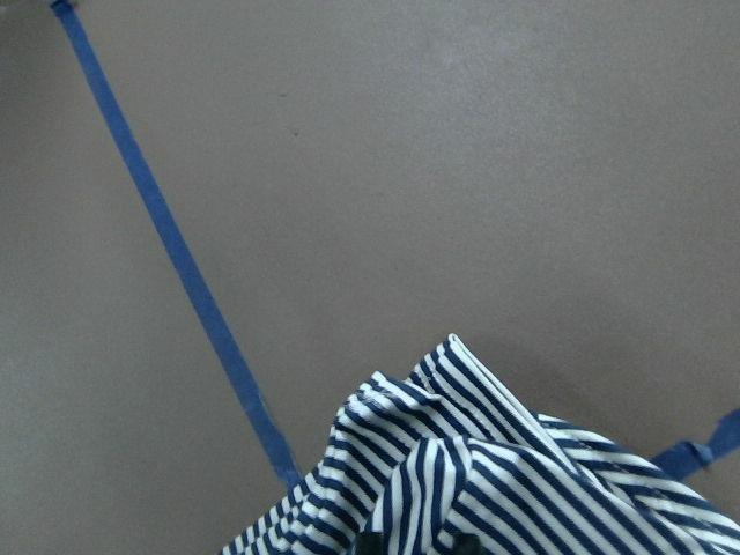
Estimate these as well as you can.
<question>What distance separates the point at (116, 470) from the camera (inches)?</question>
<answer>9.0 in.</answer>
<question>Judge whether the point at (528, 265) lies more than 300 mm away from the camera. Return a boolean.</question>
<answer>False</answer>
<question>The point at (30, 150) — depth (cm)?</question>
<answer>28.2 cm.</answer>
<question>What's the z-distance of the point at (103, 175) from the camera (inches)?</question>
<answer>10.4 in.</answer>
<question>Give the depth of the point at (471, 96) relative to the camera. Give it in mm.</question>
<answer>219 mm.</answer>
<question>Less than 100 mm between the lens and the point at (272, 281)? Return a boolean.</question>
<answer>False</answer>
